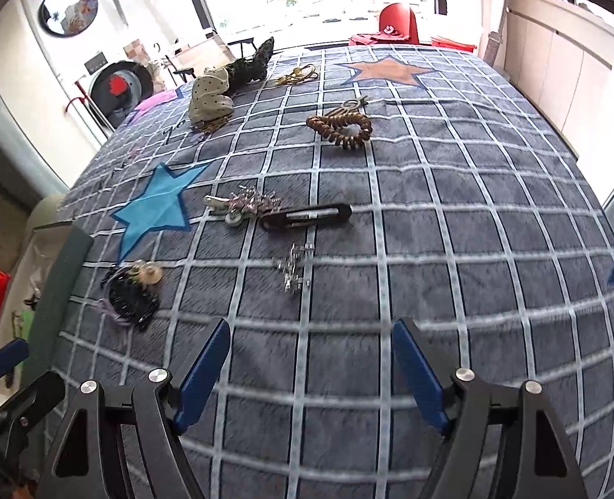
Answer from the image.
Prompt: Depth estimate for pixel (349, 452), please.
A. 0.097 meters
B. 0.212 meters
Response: A. 0.097 meters

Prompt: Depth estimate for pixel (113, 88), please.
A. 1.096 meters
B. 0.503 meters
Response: A. 1.096 meters

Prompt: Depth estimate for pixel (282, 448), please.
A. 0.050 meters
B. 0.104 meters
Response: B. 0.104 meters

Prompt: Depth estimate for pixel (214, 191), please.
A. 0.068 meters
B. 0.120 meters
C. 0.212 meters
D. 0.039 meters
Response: C. 0.212 meters

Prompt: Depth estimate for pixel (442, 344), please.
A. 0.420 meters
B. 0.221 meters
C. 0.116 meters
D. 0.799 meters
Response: C. 0.116 meters

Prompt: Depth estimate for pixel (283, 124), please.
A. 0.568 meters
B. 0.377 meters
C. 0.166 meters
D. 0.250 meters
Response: D. 0.250 meters

